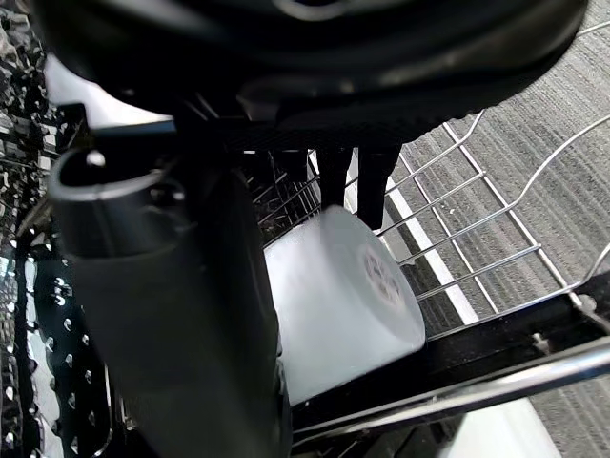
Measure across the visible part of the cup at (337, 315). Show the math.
Physical size ~ 5.4 cm
Edges: (297, 226), (364, 374)
Apparent size = sqrt((364 - 297)**2 + (374 - 226)**2) = 162 px
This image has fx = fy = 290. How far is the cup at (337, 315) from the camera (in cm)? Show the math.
Distance = focal length * physical size / apparent size = 290 * 5.4 / 162 = 9.7 cm
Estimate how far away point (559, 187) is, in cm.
47.5
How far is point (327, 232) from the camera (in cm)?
9.4
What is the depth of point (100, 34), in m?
0.040
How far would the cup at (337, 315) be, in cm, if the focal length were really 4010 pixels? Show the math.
Distance = focal length * physical size / apparent size = 4010 * 5.4 / 162 = 133.7 cm
